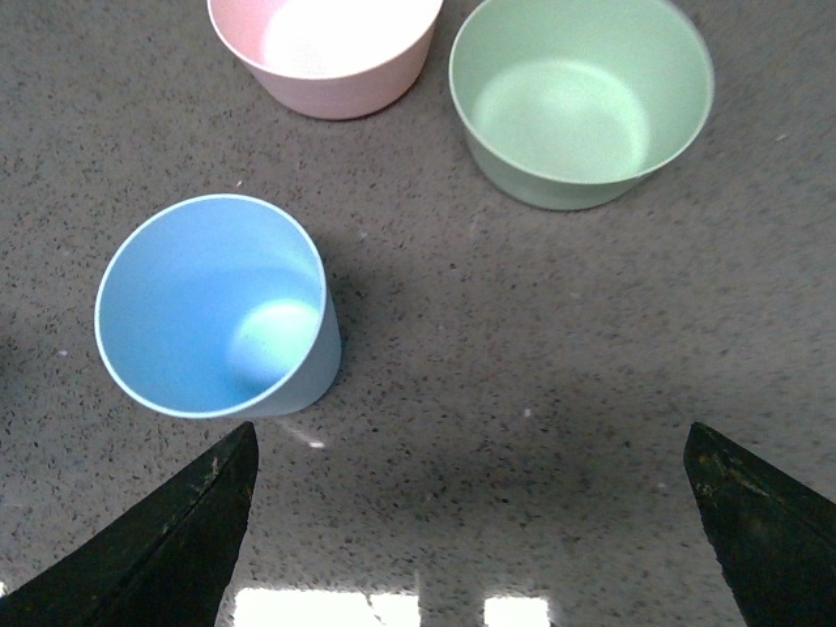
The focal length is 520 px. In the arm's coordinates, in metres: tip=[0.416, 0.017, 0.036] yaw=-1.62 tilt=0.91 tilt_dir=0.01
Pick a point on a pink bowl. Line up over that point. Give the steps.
Pink bowl: pixel (335, 59)
Where the gripper would land: (455, 487)
Offset right in the image ~ -0.066 m
Offset up in the image ~ 0.232 m
Image right, in the arm's axes = (cos(yaw), sin(yaw)) = (cos(-1.62), sin(-1.62)) = (-0.049, -0.999)
Image up, in the arm's axes = (-sin(yaw), cos(yaw)) = (0.999, -0.049)
Move = offset right * image right + offset up * image up = -0.066 * (-0.049, -0.999) + 0.232 * (0.999, -0.049) = (0.235, 0.055) m
Goal = tip + move = (0.416, 0.017) + (0.235, 0.055) = (0.651, 0.072) m
Length of the move = sqrt(0.235**2 + 0.055**2) = 0.241 m
Lined up to begin with (within 0.02 m)? 0.241 >= 0.02, so no
